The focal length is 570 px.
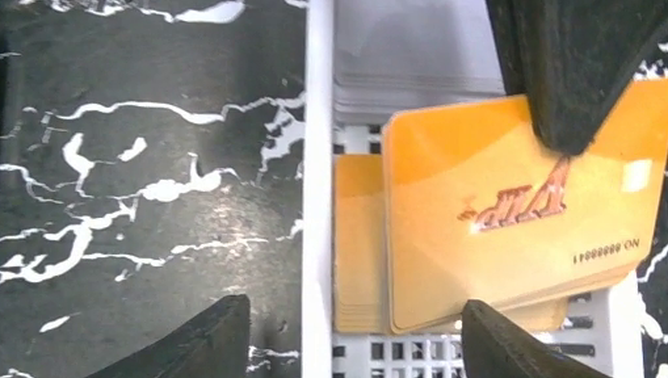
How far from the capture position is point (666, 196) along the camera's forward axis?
232mm

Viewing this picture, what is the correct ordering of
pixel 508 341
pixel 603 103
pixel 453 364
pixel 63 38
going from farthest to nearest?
pixel 63 38, pixel 453 364, pixel 603 103, pixel 508 341

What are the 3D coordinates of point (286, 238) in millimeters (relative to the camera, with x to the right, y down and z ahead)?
(-18, 19, 216)

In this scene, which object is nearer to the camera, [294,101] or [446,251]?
[446,251]

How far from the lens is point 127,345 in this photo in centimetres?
20.2

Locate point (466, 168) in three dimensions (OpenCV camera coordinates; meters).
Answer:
(0.031, -0.005, 0.131)

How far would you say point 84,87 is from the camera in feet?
0.737

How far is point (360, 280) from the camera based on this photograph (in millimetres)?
193

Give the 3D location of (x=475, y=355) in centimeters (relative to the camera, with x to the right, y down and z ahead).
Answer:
(3.2, 3.7, 12.3)

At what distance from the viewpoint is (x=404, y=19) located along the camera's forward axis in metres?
0.217

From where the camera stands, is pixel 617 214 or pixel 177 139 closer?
pixel 617 214

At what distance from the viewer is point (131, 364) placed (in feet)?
0.321

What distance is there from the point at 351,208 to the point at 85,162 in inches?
3.99

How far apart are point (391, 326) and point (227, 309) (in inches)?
1.57

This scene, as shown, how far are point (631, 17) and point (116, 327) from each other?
0.185m

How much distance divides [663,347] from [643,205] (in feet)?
0.315

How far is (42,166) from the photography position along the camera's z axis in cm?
21.6

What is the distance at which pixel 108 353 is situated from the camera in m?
0.201

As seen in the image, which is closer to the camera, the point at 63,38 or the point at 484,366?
the point at 484,366

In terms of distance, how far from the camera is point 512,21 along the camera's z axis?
0.403 ft

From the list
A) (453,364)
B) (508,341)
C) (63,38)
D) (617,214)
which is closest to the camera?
(508,341)

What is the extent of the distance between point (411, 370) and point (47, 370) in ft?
0.424

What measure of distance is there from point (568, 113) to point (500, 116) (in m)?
0.015
